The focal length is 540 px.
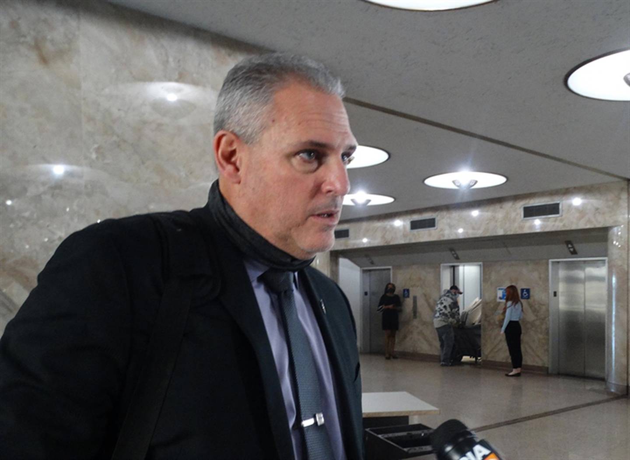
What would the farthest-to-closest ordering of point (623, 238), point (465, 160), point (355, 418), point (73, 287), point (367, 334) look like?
point (367, 334) → point (623, 238) → point (465, 160) → point (355, 418) → point (73, 287)

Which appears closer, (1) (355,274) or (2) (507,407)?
(2) (507,407)

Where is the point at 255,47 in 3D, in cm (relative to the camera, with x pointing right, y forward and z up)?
(-41, 373, 126)

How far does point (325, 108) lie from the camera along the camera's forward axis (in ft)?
4.00

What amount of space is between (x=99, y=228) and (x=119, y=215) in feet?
6.51

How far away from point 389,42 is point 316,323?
9.34 ft

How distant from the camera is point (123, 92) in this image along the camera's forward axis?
117 inches

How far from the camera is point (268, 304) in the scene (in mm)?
1258

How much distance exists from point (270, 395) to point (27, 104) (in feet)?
7.46

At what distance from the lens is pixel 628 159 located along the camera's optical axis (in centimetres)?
755

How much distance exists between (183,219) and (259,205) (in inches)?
7.1

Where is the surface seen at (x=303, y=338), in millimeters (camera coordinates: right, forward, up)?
(-27, 1261, -253)

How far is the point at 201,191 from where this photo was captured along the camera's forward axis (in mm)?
3248

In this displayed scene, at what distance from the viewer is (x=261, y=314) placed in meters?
1.16

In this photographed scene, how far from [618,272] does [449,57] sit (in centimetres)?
710

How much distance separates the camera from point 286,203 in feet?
3.87

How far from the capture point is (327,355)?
4.42ft

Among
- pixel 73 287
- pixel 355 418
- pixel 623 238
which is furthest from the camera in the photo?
pixel 623 238

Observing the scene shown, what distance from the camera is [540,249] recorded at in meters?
11.5

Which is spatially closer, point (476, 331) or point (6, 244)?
point (6, 244)

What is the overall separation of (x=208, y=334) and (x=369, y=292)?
1499cm

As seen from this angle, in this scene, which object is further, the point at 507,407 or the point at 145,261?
the point at 507,407

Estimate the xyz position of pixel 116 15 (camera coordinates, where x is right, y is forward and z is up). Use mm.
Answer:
(-1107, 3010, 1199)
